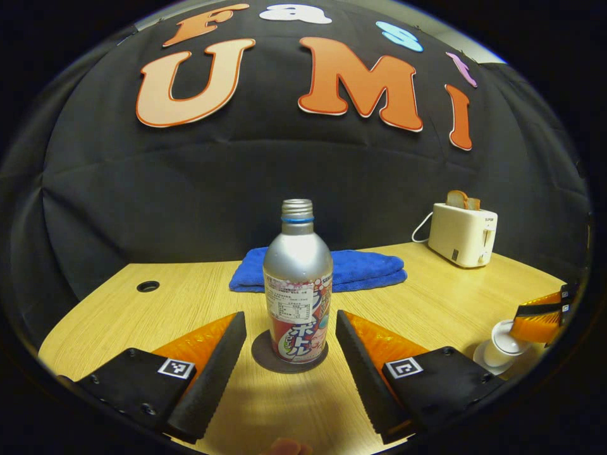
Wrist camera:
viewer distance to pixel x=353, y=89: 34.0 cm
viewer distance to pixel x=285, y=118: 34.2 cm
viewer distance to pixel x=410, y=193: 50.8 cm
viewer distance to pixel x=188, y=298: 28.1 cm
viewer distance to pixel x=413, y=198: 52.1 cm
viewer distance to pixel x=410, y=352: 8.1 cm
